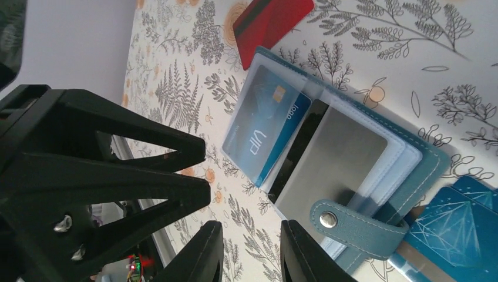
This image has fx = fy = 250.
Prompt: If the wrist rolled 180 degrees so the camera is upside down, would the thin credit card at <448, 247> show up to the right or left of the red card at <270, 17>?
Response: left

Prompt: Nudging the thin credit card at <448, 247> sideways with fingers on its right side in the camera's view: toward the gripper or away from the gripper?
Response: toward the gripper

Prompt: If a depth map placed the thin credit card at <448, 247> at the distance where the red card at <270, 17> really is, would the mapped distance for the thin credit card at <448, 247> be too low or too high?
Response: too high

